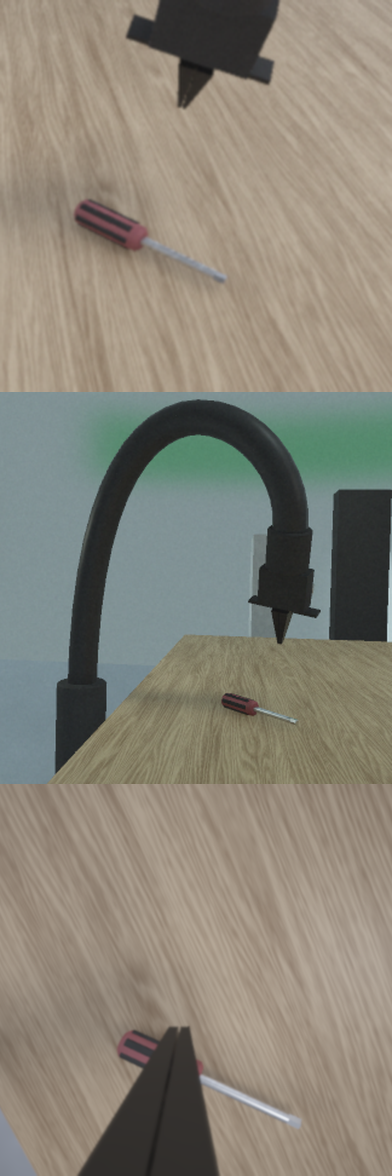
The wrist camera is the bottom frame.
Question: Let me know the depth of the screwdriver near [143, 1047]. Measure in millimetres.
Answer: About 193 millimetres

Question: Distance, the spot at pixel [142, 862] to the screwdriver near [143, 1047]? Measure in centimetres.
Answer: About 14.0 centimetres

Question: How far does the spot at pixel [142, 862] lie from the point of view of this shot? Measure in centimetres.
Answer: About 19.0 centimetres

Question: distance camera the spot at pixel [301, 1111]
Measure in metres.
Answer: About 0.199 metres

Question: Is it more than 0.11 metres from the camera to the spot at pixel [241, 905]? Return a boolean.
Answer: True

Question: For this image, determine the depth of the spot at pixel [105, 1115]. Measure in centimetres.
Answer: About 23.9 centimetres

